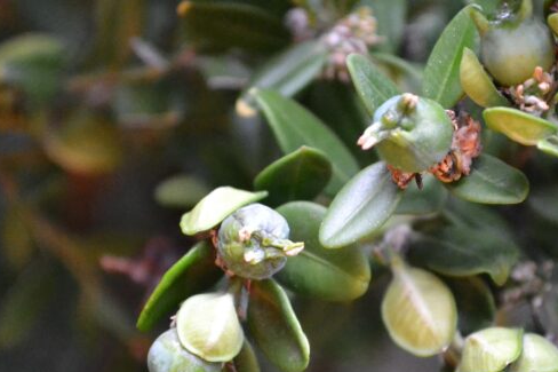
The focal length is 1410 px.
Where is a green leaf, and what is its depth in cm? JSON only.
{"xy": [465, 253], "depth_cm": 15.9}
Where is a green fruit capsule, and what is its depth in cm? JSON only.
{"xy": [409, 133], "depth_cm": 13.2}
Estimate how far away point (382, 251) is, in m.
0.163
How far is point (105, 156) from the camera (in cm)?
20.6
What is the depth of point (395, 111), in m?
0.133
